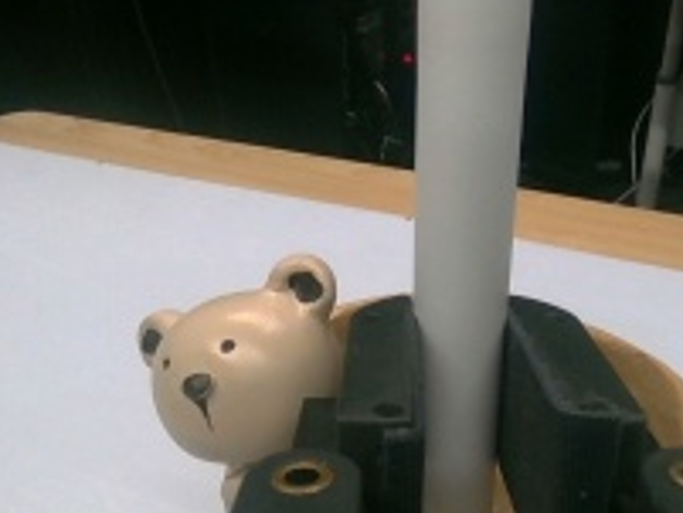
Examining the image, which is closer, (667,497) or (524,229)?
(667,497)

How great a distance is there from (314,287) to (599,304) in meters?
0.218

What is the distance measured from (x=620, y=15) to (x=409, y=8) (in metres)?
0.627

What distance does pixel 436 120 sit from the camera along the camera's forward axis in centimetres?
7.5

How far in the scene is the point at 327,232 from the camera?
0.353 meters

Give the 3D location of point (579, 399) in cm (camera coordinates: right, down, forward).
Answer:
(2.2, 1.3, 6.7)

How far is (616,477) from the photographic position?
0.067 metres

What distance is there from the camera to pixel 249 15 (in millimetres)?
1467

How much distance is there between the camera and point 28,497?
21.3 cm

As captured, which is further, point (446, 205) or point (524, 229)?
point (524, 229)

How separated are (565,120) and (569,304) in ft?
5.218

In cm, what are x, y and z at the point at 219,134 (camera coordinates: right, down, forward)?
(-24.7, -24.7, 155.0)

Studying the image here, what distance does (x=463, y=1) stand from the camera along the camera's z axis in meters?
0.071

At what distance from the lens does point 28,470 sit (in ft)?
0.732

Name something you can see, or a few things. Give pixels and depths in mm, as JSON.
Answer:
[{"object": "white pen", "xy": [467, 212], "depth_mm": 76}]

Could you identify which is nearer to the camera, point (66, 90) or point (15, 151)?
point (15, 151)

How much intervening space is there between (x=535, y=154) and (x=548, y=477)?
1923 millimetres

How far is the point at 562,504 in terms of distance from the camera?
6.8 cm
